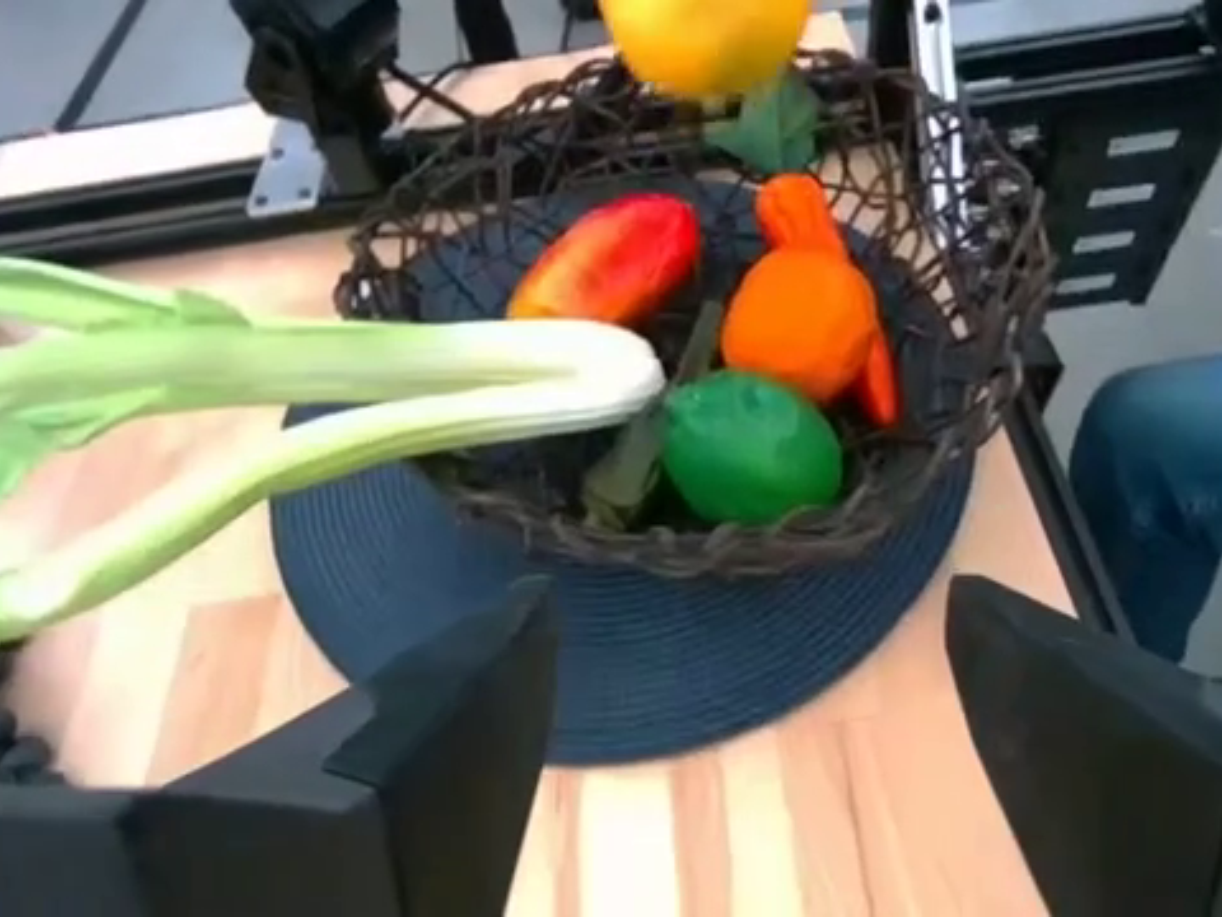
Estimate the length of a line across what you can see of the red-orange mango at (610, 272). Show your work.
Actual size ~ 5.9 cm
Edges: (567, 229), (650, 312)
Size in the image = sqrt((650 - 567)**2 + (312 - 229)**2) = 117 px
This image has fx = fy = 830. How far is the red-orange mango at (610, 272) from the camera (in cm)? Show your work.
Distance = focal length * actual size / size in the image = 830 * 5.9 / 117 = 41.9 cm
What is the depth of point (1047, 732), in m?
0.082
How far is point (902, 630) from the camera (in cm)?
36.3
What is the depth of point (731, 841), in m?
0.323
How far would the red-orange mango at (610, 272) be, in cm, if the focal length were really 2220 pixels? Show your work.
Distance = focal length * actual size / size in the image = 2220 * 5.9 / 117 = 111.9 cm
